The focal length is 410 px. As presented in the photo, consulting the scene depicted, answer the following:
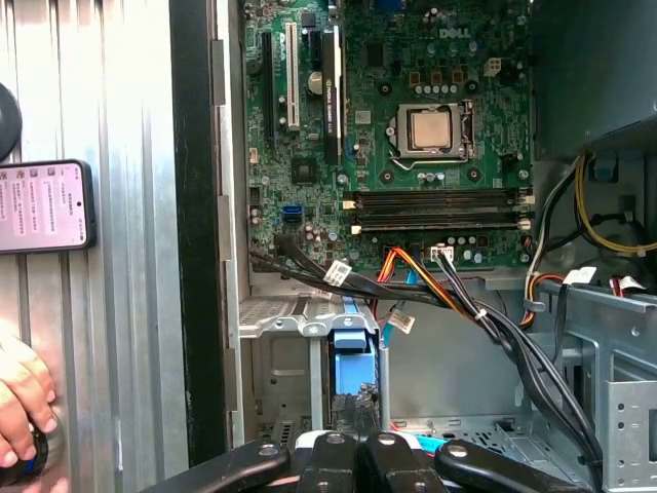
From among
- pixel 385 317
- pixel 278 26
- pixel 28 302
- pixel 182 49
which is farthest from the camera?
pixel 28 302

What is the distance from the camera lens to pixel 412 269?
0.318 m

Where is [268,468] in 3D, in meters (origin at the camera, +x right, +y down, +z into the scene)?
(-0.015, 0.053, 0.097)

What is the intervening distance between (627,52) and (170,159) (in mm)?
348

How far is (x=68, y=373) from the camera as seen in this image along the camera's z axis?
0.374 metres

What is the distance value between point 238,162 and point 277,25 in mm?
126

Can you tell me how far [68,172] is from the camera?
0.353 meters

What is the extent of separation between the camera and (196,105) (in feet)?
0.628

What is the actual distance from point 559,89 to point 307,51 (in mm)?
207

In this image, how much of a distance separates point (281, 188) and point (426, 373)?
0.704 ft

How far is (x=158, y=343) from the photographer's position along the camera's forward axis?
1.219ft

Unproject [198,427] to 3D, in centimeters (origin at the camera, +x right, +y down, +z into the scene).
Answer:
(-6.4, 8.6, 19.7)

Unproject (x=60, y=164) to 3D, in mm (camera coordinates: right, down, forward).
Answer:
(-236, -76, 353)

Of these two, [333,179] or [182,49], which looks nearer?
[182,49]

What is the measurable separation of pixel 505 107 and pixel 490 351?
0.720ft

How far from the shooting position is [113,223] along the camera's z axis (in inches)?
14.44

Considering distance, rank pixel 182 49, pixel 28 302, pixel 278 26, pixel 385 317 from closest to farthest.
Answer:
pixel 182 49
pixel 385 317
pixel 278 26
pixel 28 302

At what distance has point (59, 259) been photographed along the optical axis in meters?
0.369

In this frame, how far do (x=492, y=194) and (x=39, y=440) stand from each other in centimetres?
45.0

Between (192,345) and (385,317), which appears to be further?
(385,317)

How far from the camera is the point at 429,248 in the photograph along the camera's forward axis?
33.6cm

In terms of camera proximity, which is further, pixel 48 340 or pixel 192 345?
pixel 48 340

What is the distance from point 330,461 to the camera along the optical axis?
0.322ft
